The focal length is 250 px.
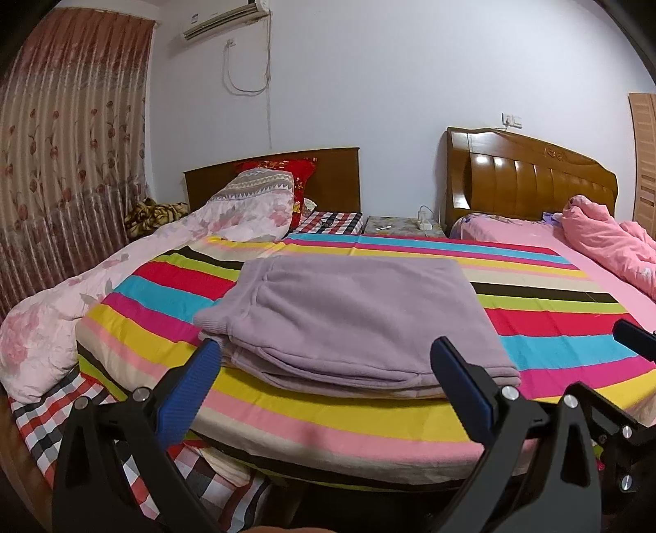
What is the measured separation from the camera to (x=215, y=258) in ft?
1.772

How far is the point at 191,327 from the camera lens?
316 mm

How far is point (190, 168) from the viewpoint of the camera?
181.4 cm

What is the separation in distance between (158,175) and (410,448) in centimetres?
261.5

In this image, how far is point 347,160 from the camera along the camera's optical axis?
155.6 cm

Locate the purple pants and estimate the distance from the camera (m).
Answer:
(353, 316), 0.236 m

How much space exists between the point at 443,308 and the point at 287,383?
0.170 meters

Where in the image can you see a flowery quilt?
(82,295)

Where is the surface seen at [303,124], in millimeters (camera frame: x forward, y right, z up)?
(1529, -156, 1002)

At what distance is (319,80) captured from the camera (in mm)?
1375

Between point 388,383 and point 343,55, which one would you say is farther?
point 343,55

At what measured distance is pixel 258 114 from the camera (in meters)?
1.549

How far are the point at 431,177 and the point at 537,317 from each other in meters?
1.465

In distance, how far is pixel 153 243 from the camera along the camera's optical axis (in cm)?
104.7

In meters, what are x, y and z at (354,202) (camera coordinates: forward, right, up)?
(1.662, 0.189, 0.455)

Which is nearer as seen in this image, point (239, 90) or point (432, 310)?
point (432, 310)

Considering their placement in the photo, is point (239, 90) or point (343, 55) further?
point (239, 90)

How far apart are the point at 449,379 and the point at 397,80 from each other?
71.03 inches

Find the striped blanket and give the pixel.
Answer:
(554,324)

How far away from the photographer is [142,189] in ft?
5.858
